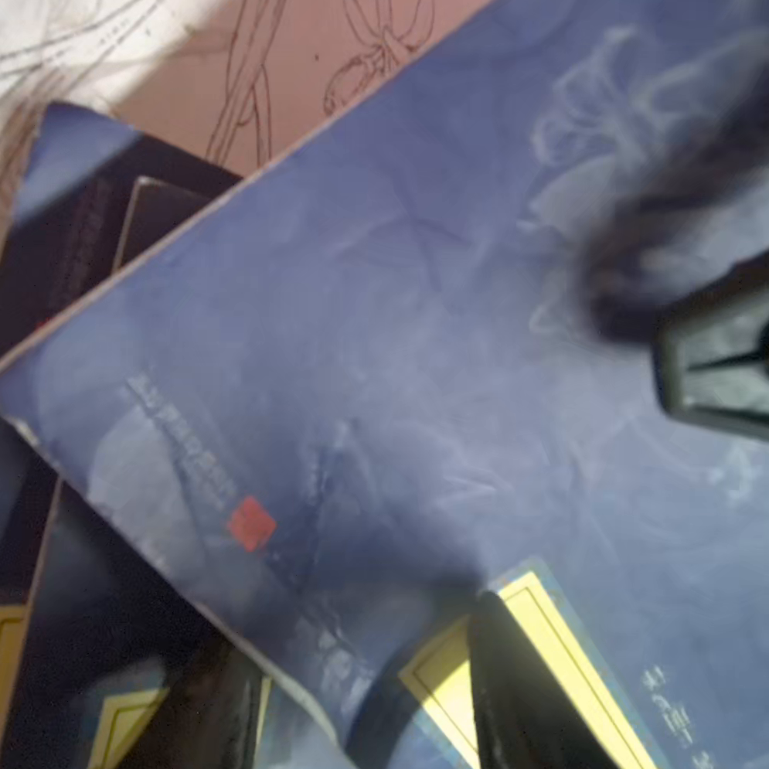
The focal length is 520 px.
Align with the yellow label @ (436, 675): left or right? right
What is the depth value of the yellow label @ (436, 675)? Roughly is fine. 9 cm
